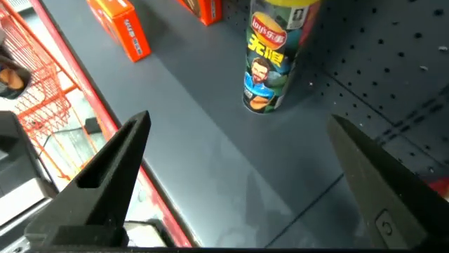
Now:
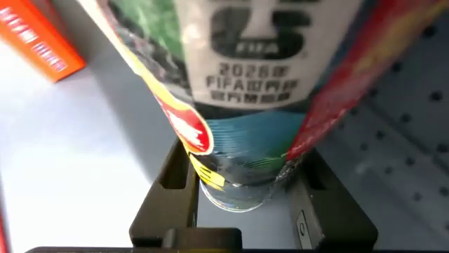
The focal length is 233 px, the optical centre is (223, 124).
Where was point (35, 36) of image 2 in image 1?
[134, 34]
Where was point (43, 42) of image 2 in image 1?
[136, 37]
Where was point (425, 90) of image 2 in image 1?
[328, 47]
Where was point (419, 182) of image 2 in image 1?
[336, 95]
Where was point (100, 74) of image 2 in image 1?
[158, 58]
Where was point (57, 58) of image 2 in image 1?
[140, 46]
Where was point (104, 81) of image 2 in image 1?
[162, 62]
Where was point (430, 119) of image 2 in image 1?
[333, 60]
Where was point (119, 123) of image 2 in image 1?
[176, 83]
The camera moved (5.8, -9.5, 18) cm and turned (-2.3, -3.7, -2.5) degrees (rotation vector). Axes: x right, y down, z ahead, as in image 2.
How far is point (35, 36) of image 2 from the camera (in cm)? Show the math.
Match in image 1: (134, 34)
Lens distortion: small
Without the rotation = (134, 34) rotated by (2.3, 3.7, 2.5) degrees = (154, 22)
Parallax in x = 154 - 35 = 119 px
Pixels from centre = 154 - 223 = -69 px
Depth = (focal length * move right - pixels from centre * move ahead) / parallax = (233 * 5.8 - (-69) * 18) / 119 = (1351.4 - (-1242)) / 119 = 2593.4 / 119 = 21.8 cm
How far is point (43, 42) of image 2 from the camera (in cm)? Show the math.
Match in image 1: (136, 37)
Lens distortion: small
Without the rotation = (136, 37) rotated by (2.3, 3.7, 2.5) degrees = (156, 25)
Parallax in x = 156 - 43 = 113 px
Pixels from centre = 156 - 223 = -67 px
Depth = (focal length * move right - pixels from centre * move ahead) / parallax = (233 * 5.8 - (-67) * 18) / 113 = (1351.4 - (-1206)) / 113 = 2557.4 / 113 = 22.6 cm
